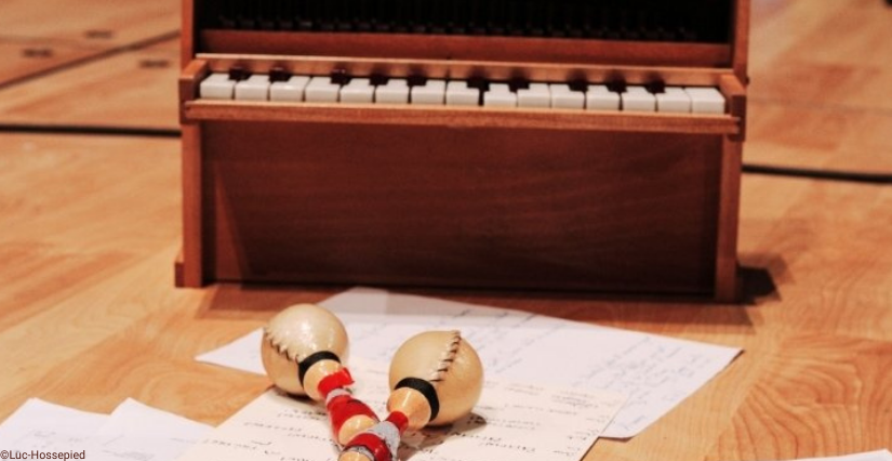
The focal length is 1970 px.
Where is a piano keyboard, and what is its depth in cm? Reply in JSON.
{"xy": [458, 94], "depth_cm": 128.3}
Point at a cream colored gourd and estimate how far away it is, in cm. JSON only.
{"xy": [302, 344], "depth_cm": 112.5}
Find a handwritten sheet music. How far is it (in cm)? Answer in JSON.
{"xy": [537, 348], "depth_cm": 125.8}
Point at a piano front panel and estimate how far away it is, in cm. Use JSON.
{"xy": [460, 208], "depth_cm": 136.7}
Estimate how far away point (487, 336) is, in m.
1.281
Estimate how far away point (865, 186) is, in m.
1.623
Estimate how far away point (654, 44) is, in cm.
133.4
